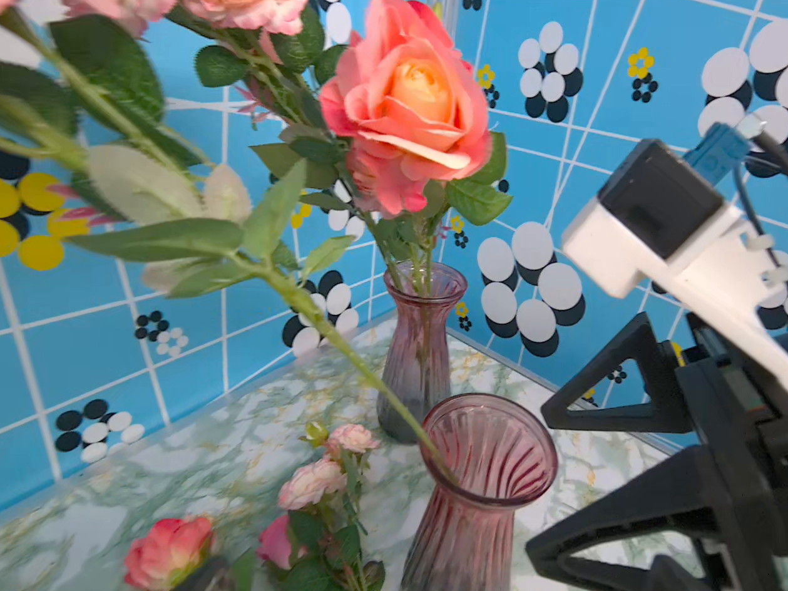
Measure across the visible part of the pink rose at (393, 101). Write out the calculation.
Real span: about 6.9 cm
Endpoints: (330, 127), (471, 71)
Span in the image = sqrt((471 - 330)^2 + (127 - 71)^2) = 152 px
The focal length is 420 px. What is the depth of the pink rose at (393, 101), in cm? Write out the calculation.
Depth = focal length * real span / span in the image = 420 * 6.9 / 152 = 19.1 cm
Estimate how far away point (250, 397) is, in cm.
61.9
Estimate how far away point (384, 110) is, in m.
0.189
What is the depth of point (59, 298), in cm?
44.2
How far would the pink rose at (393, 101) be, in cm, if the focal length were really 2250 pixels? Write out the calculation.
Depth = focal length * real span / span in the image = 2250 * 6.9 / 152 = 102.1 cm
